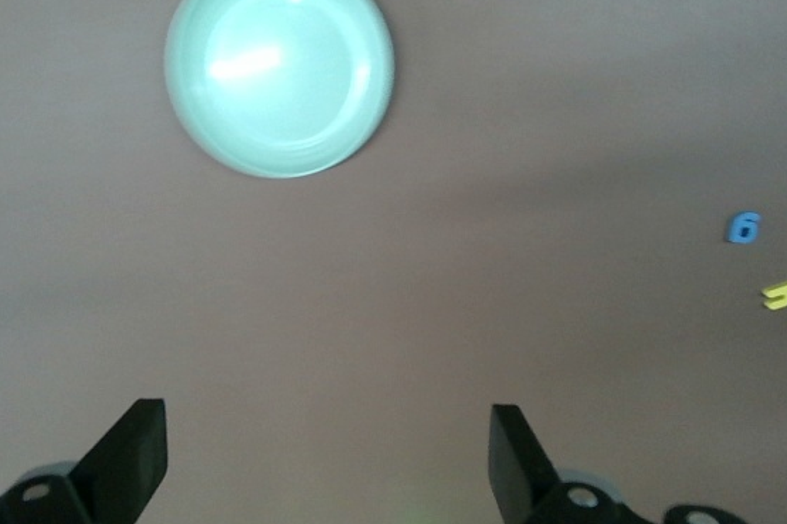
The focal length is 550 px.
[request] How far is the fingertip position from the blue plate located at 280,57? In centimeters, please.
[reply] It's 42.1 centimeters.
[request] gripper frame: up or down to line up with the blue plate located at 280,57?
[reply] Shift up.
